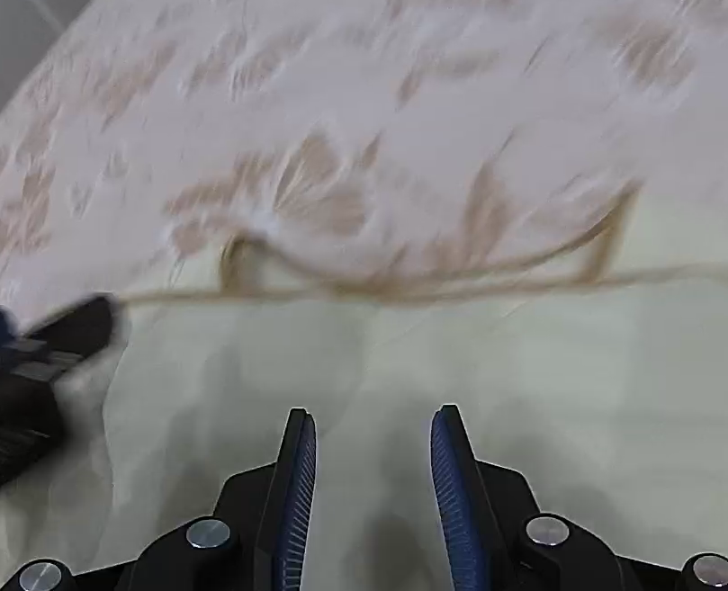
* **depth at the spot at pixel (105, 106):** 447 mm
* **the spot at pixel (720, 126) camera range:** 201 mm
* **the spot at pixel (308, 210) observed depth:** 266 mm
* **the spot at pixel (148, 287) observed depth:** 278 mm
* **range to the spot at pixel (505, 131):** 247 mm
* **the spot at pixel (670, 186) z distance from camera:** 196 mm
